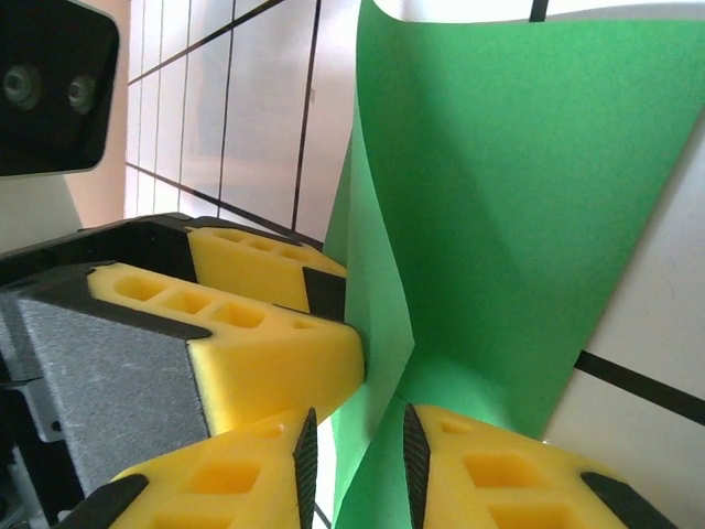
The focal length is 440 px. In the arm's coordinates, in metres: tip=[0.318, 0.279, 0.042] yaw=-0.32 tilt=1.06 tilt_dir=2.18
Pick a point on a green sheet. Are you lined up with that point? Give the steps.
Green sheet: pixel (514, 148)
Where the gripper would land, going straight down: (392, 423)
Offset right in the image ≈ 0.022 m
Offset up in the image ≈ 0.060 m
Image right, in the arm's axes = (cos(yaw), sin(yaw)) = (cos(-0.32), sin(-0.32)) = (0.949, -0.315)
Image up, in the arm's axes = (-sin(yaw), cos(yaw)) = (0.315, 0.949)
Move = offset right * image right + offset up * image up = 0.022 * (0.949, -0.315) + 0.060 * (0.315, 0.949) = (0.040, 0.050) m
Target = tip + move = (0.318, 0.279) + (0.040, 0.050) = (0.358, 0.329) m
Length of the move = sqrt(0.040^2 + 0.050^2) = 0.064 m
Lined up (within 0.02 m)? 0.064 >= 0.02, so no
